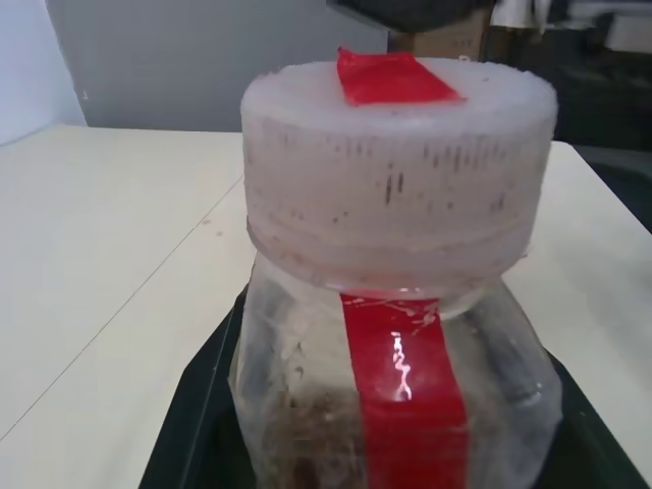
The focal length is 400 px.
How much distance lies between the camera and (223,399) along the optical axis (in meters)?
0.063

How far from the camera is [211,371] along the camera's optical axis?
67 millimetres

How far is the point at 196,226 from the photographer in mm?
374

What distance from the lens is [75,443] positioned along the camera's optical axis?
19.6 cm

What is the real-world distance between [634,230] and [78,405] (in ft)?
1.416

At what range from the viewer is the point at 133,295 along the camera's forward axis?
0.292 m

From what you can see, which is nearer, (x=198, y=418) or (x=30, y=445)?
(x=198, y=418)

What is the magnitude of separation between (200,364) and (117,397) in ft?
0.614

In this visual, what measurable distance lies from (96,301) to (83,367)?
6.4cm

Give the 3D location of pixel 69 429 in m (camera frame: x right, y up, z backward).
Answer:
(-0.133, -0.095, -0.202)

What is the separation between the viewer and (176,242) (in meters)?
0.350

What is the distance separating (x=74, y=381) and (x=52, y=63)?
2.247 ft

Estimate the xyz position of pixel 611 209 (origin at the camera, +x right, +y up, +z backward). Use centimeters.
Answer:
(26.9, 3.4, -37.4)

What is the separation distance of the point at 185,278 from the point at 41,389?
114mm

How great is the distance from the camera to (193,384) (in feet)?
0.215

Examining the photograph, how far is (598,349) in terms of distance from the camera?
23.4 centimetres

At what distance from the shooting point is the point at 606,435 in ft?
0.204

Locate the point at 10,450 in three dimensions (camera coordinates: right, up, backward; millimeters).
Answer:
(-156, -102, -194)

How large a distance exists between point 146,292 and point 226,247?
0.076m
